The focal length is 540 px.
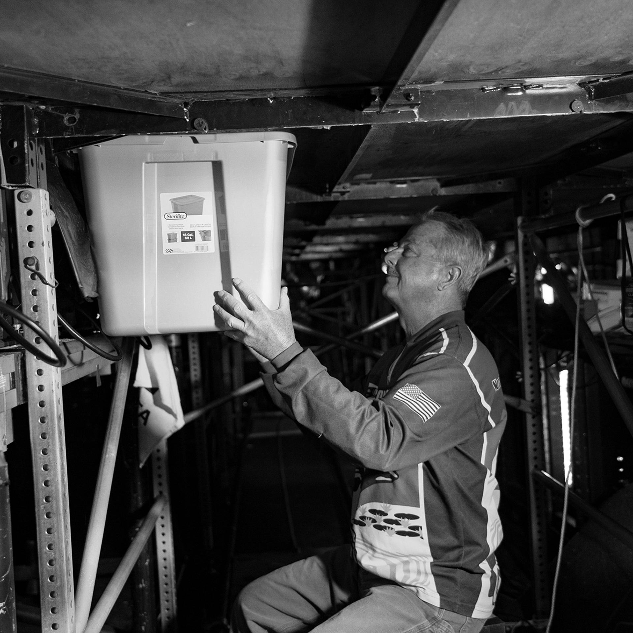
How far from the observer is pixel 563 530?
1.71 meters

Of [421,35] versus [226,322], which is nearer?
[421,35]

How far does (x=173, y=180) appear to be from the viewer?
129cm

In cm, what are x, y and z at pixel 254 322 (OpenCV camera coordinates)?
(-15, 1, 126)

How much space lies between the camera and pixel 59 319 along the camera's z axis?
4.57 feet

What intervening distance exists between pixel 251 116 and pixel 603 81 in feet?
2.73

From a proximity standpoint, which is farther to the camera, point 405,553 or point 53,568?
point 405,553

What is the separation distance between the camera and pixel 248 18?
0.93m

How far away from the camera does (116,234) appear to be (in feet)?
4.22

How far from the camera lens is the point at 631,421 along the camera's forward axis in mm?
1656

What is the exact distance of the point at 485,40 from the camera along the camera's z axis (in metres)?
1.04

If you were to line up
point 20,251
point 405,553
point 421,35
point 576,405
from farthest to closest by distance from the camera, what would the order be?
point 576,405, point 405,553, point 20,251, point 421,35

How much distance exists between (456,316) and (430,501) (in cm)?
56

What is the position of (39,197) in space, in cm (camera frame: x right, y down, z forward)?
(-61, -26, 119)

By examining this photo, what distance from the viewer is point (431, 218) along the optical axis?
1.85 m

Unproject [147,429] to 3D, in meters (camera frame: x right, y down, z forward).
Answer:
(-0.62, 0.42, 1.97)

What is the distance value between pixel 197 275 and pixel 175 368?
1332mm

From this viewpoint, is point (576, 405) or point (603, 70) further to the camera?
point (576, 405)

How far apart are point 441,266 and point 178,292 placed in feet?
2.85

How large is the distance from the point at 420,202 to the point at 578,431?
137 centimetres

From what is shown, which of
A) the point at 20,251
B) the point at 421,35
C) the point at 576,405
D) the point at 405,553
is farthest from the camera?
the point at 576,405

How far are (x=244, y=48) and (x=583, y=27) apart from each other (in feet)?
2.10

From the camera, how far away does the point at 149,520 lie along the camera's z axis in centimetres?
198
